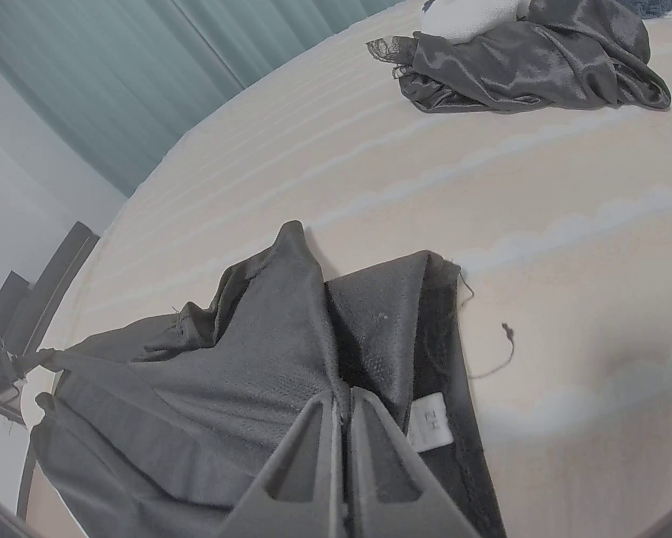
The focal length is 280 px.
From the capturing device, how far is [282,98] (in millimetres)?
546

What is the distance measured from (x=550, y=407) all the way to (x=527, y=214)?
0.095 meters

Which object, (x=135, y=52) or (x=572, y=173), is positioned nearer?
(x=572, y=173)

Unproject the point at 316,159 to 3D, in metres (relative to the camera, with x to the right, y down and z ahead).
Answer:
(-0.021, -0.114, 0.281)

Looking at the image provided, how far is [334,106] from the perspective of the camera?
35.3cm

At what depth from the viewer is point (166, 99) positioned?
1.443m

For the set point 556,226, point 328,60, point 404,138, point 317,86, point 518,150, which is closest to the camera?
point 556,226

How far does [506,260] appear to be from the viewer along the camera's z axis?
12.5cm

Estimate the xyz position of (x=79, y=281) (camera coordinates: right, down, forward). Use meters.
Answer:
(-0.842, 0.055, 0.722)

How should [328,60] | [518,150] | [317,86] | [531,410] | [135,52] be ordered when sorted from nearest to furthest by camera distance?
[531,410]
[518,150]
[317,86]
[328,60]
[135,52]

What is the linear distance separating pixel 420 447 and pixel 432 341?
0.137ft

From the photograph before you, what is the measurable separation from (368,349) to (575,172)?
0.150 meters

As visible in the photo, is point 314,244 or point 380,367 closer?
point 380,367

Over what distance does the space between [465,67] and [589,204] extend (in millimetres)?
148

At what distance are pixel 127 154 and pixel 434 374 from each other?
100.09 inches

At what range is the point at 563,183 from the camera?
126 mm

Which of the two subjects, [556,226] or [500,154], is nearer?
[556,226]

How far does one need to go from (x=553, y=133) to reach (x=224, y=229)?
0.315 meters

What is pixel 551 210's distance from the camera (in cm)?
12.3

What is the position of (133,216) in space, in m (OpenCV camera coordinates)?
(-0.607, -0.148, 0.719)

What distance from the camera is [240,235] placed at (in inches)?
10.71

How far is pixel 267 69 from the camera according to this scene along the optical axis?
1.309 meters

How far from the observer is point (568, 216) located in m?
0.116
